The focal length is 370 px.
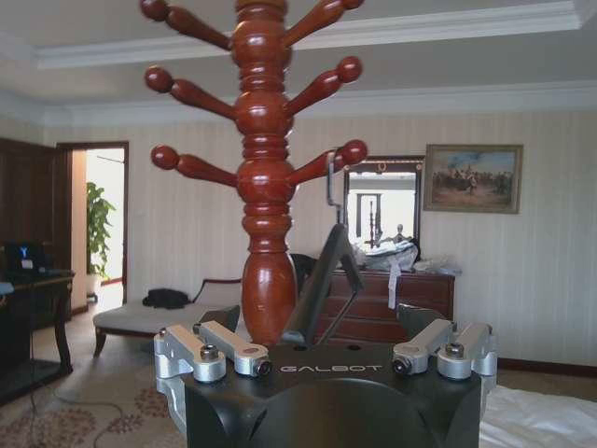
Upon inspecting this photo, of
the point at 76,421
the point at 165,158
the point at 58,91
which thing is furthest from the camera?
the point at 58,91

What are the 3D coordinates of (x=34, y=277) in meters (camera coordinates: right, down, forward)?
(-1.962, 0.361, 2.688)

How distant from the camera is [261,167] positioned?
0.490 metres

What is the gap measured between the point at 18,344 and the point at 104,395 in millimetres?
810

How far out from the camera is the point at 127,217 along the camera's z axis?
4.097 meters

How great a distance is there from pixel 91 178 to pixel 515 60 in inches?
189.94

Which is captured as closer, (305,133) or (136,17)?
(136,17)

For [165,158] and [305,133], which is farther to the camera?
[305,133]

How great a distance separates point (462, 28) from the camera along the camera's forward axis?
7.807 ft

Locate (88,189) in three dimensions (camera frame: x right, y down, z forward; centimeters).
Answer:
(-287.0, -53.8, 493.0)

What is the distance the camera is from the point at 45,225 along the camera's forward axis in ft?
13.374

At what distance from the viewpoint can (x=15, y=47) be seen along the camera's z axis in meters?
2.866

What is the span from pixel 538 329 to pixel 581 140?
1693mm

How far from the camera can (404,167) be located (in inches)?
133.72

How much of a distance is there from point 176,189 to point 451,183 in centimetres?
277.9

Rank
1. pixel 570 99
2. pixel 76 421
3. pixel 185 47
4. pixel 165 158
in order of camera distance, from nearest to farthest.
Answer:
pixel 165 158 → pixel 76 421 → pixel 185 47 → pixel 570 99

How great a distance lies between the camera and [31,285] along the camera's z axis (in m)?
2.591

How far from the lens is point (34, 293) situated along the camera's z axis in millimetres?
2671

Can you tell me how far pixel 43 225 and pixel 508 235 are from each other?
4.795m

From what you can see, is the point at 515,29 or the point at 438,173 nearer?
the point at 515,29

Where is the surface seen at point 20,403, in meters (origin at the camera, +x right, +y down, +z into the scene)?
(-1.907, 1.189, 2.478)

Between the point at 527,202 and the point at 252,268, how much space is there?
345.0cm

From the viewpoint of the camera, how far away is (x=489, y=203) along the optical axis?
10.815ft
